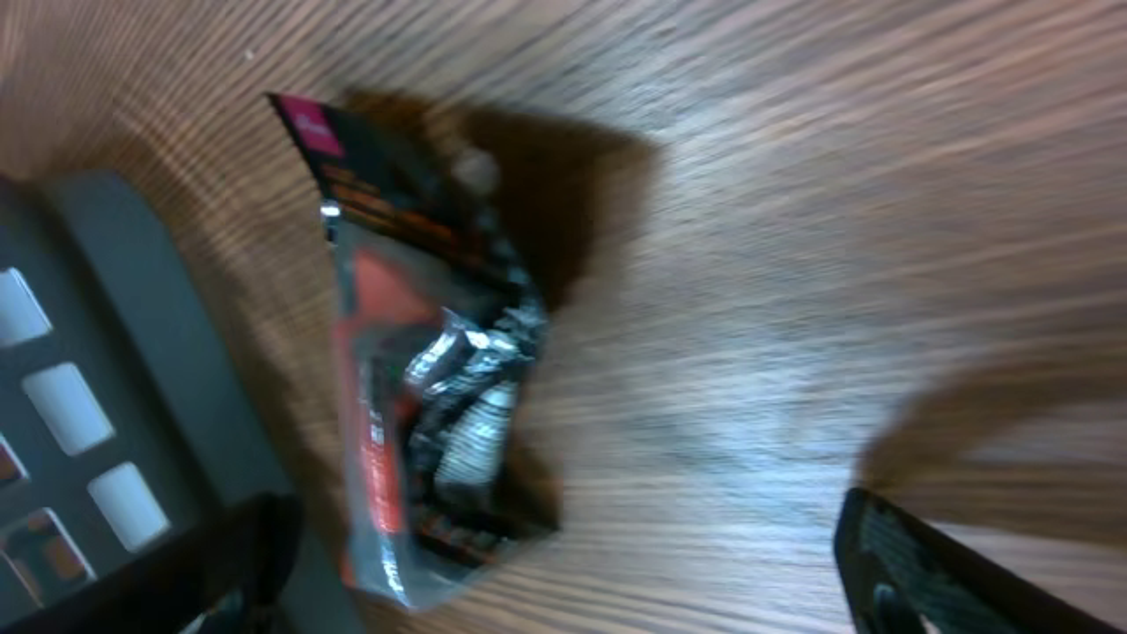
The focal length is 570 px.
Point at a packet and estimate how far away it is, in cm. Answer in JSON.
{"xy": [441, 326], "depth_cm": 11.2}
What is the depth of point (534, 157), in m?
0.109
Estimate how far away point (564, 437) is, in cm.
13.6
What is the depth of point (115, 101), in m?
0.192
